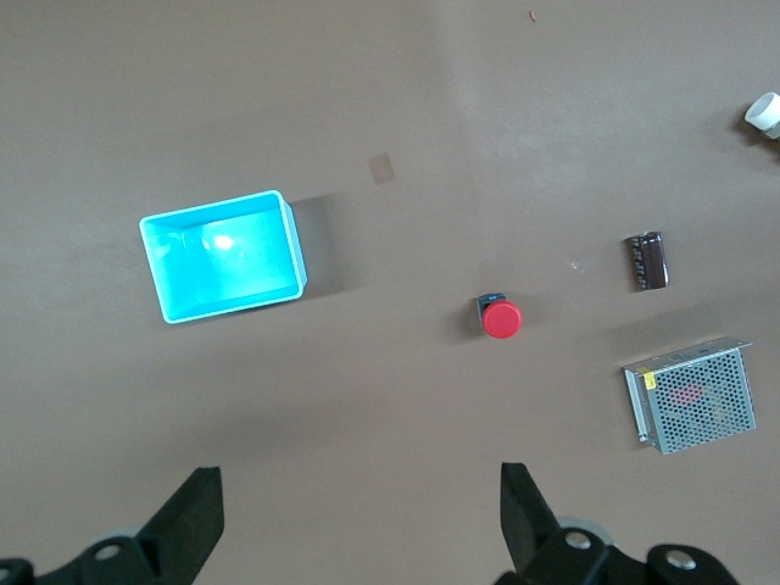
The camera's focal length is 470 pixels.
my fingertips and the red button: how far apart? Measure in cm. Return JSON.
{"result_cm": 34.1}
